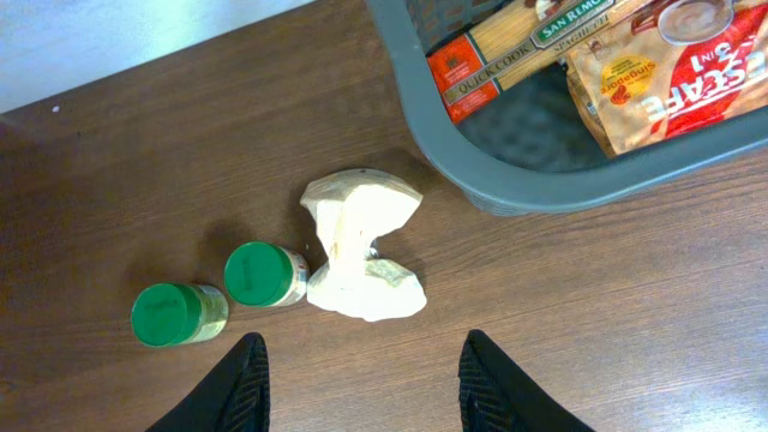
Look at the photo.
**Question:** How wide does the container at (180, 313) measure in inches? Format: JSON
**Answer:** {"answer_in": 2.4}

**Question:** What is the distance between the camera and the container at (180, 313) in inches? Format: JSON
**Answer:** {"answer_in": 15.7}

